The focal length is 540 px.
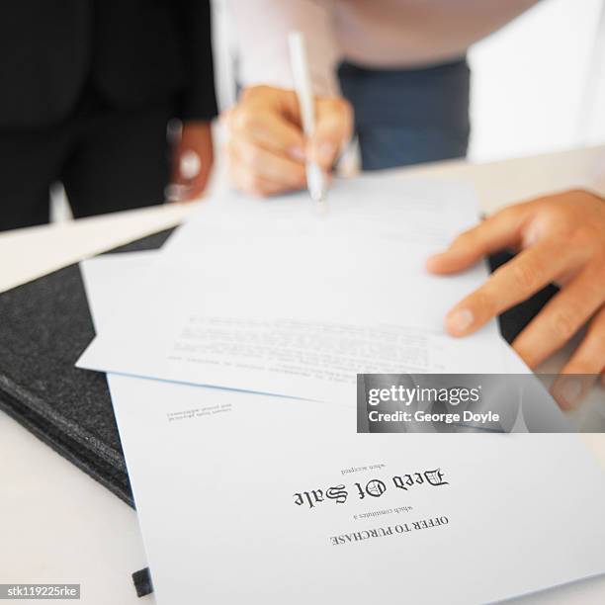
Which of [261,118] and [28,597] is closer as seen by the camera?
[28,597]

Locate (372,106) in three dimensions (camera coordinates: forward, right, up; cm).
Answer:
(112, 15, 41)

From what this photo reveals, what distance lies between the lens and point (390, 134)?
1.14 metres

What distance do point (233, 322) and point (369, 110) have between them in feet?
2.69

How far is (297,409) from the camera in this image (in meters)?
0.38

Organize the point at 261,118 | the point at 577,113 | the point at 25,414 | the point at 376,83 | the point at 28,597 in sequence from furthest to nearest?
the point at 577,113
the point at 376,83
the point at 261,118
the point at 25,414
the point at 28,597

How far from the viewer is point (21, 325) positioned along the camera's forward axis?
477 millimetres

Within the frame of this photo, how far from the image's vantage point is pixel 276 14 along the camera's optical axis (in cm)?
81

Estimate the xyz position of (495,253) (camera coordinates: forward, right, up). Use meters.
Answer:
(0.56, 0.20, 0.05)

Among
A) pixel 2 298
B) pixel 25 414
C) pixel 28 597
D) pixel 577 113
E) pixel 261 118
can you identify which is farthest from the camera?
pixel 577 113

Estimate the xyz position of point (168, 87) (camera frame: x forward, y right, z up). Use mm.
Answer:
(1154, -286, 459)

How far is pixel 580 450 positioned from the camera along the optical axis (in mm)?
355

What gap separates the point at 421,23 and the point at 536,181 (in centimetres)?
36

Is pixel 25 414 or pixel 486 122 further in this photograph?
pixel 486 122

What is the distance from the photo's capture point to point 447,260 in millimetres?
519

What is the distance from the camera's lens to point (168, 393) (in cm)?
40

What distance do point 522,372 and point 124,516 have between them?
306 mm

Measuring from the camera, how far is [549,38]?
2.11 m

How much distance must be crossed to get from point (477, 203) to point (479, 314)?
26 centimetres

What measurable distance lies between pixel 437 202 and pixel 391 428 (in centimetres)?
39

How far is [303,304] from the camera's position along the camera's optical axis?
48 cm

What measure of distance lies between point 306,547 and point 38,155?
0.99m

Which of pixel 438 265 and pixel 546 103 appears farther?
pixel 546 103
